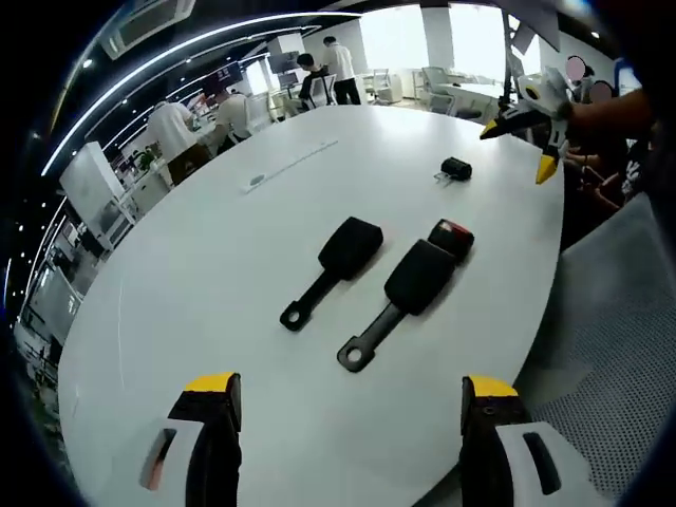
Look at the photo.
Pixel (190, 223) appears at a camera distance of 17.1 inches.
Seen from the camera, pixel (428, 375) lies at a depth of 7.3 inches.
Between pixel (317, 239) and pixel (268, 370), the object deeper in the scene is pixel (317, 239).
